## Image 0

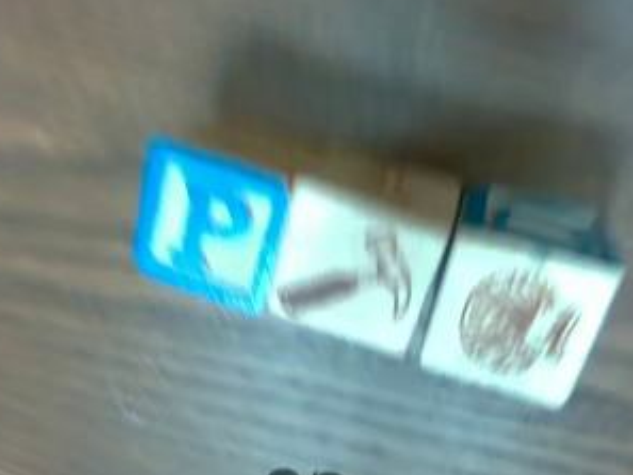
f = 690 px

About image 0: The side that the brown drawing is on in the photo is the right.
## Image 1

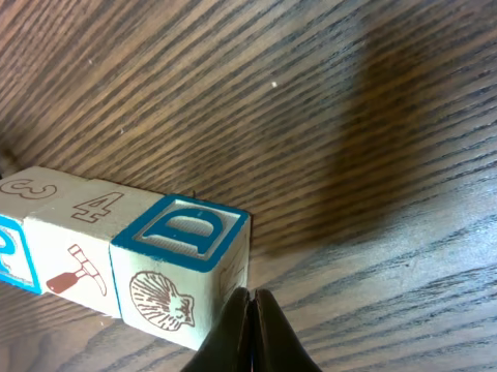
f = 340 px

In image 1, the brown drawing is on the left.
